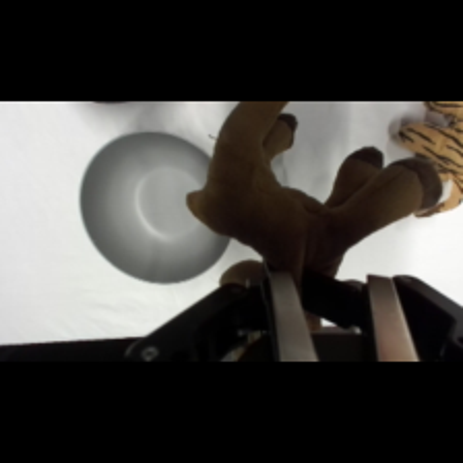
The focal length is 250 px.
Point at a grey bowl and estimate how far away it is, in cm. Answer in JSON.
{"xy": [135, 213], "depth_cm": 32.8}
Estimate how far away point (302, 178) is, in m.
0.314
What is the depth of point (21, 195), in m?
0.338
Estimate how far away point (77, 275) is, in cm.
37.2
